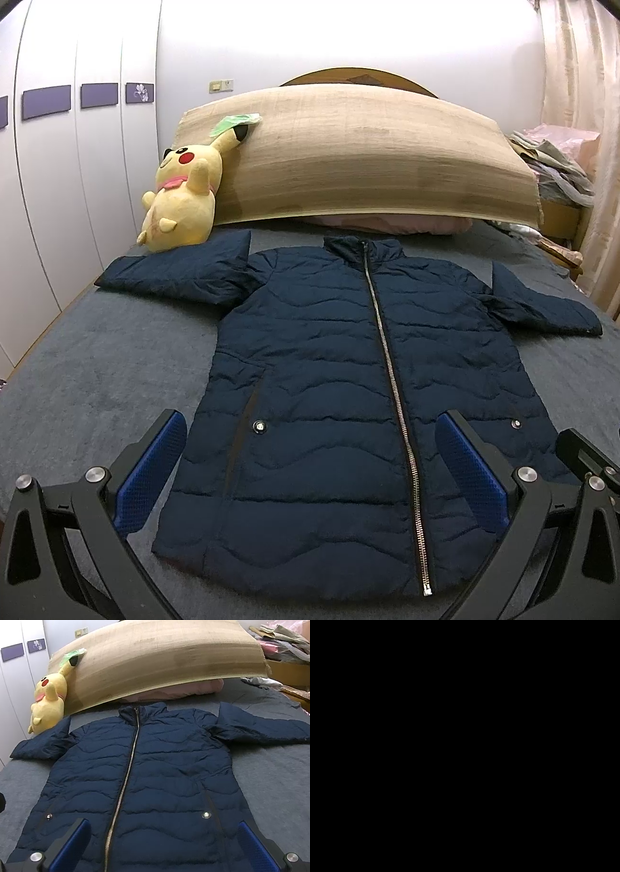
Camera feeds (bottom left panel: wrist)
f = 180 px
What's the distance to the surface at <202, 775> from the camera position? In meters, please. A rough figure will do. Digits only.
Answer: 0.34
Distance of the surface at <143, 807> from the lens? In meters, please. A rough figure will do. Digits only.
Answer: 0.29
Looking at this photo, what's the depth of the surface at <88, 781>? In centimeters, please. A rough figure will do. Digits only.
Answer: 37
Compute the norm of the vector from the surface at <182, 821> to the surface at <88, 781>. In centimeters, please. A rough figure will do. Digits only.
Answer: 23
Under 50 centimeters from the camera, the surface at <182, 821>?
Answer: Yes.
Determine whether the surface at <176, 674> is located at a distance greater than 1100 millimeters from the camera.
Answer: No.
